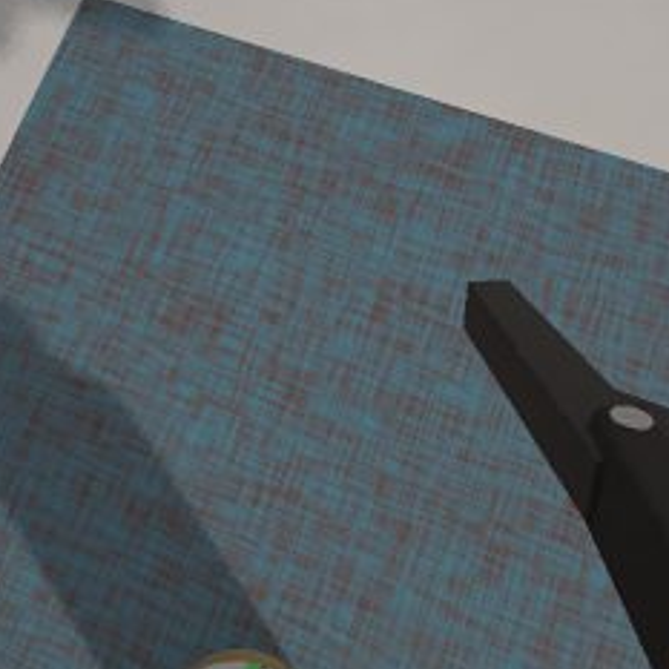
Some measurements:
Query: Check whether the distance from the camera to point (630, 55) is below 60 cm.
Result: Yep
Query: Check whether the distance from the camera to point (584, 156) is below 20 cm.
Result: Nope
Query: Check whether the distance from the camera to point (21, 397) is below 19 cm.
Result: Nope
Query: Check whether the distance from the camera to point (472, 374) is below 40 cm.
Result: Yep
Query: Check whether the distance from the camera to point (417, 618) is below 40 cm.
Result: Yep
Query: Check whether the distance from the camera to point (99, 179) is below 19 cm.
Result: Nope
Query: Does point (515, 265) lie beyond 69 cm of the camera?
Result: Nope
